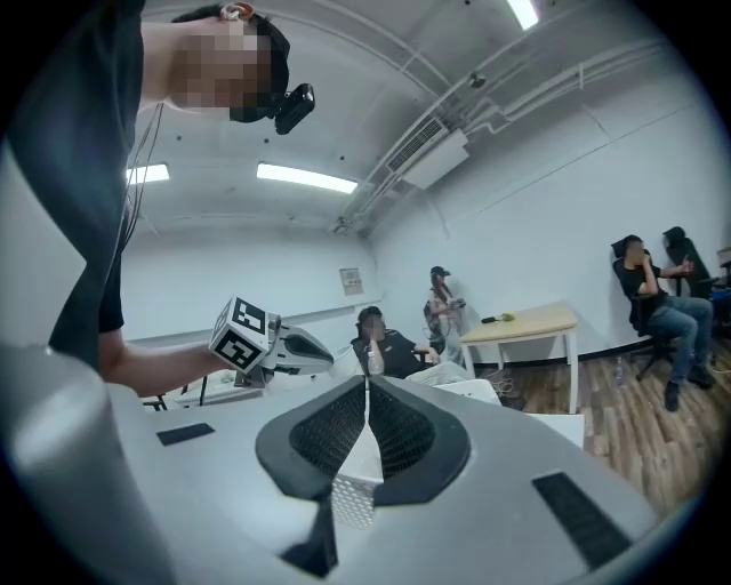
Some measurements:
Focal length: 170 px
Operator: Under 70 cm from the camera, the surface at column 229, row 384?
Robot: no
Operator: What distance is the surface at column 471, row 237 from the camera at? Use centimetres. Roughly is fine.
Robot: 215 cm.
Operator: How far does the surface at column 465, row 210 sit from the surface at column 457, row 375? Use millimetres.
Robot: About 2197 mm.
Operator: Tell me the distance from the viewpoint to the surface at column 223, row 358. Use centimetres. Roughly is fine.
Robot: 19 cm from the camera.
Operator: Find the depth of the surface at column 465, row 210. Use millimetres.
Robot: Roughly 2148 mm from the viewpoint.
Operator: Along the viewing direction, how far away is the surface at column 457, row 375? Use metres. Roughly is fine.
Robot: The depth is 1.03 m.
